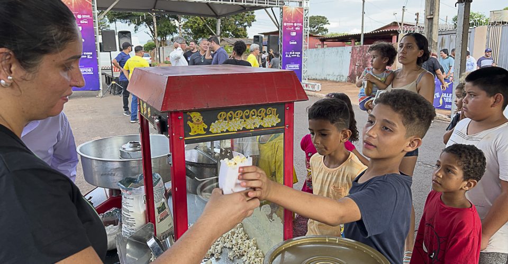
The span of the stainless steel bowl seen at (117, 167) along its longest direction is 0.5 m.
